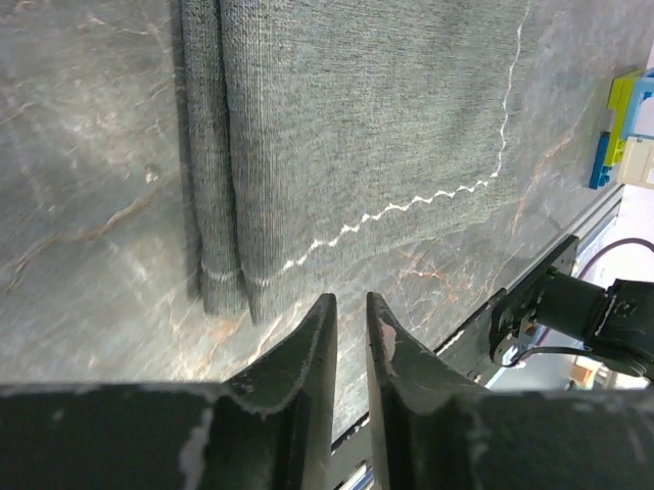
I want to know how far the napkin at (365, 123) is from the camera. (in centimeters)
Answer: 21.3 cm
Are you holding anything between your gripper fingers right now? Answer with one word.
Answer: No
Point (627, 105) — depth (centimeters)?
Answer: 46.2 cm
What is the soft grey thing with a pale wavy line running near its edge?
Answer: A folded cloth
Which is the more faraway one, the desk at (38, 204) or point (324, 203)?
Answer: point (324, 203)
does point (97, 282) sit further than 40 cm away from the lens
Answer yes or no.
Answer: no
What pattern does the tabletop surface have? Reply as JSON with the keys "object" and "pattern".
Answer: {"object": "tabletop", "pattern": "marble-like veins"}
